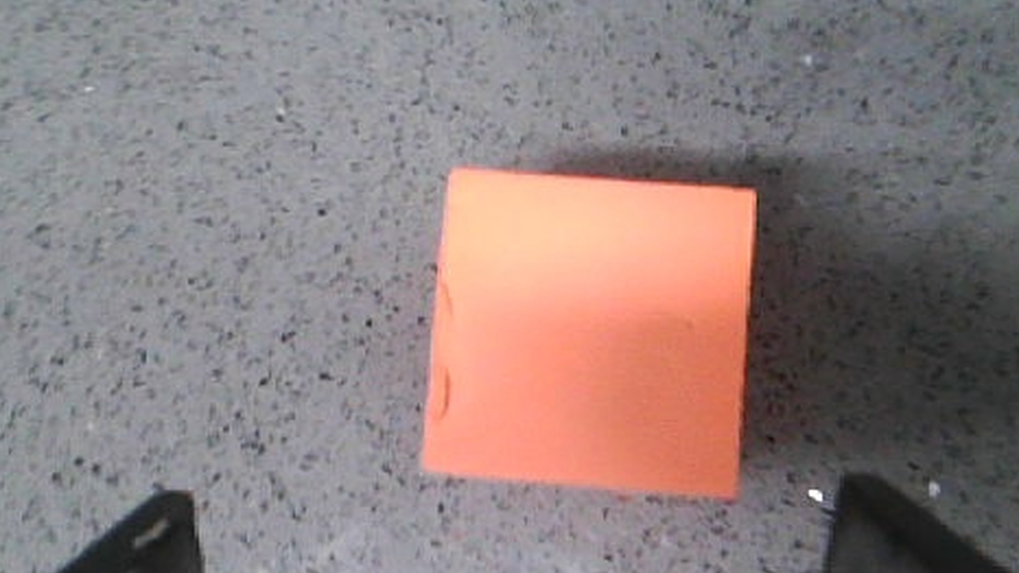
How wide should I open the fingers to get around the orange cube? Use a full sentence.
Edge to edge, the orange cube spans 6.1 centimetres.
